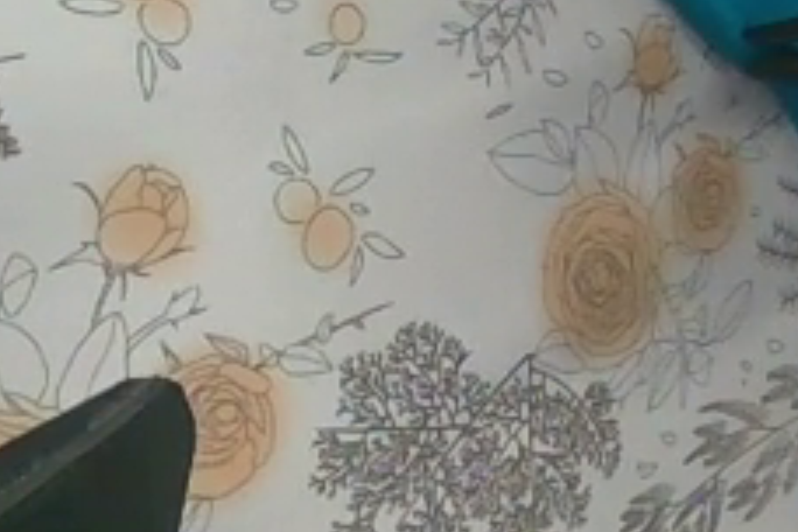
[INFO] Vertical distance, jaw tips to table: 11.4 cm
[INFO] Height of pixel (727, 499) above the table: 0.0 cm
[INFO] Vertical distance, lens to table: 22.1 cm
